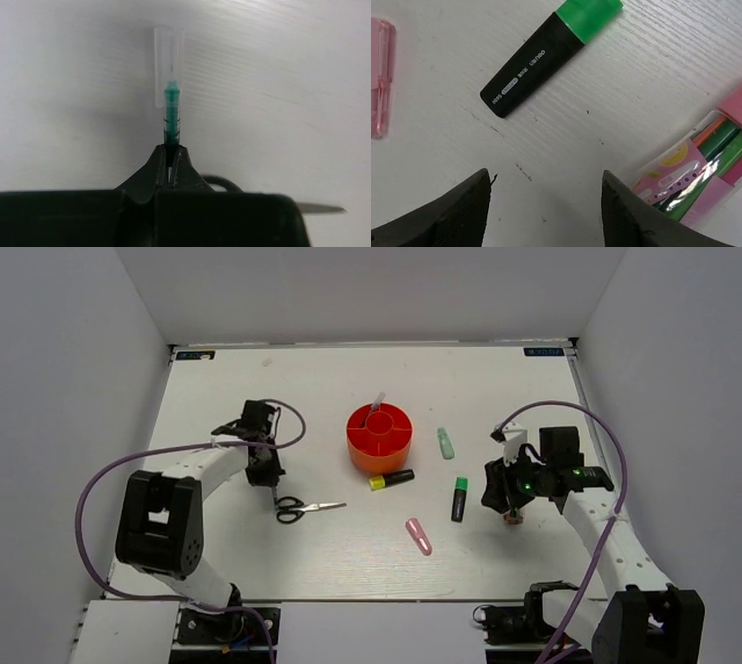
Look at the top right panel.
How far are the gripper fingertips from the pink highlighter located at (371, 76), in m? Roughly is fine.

I estimate 0.17 m.

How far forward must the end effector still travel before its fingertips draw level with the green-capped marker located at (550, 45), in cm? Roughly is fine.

About 9 cm along the axis.

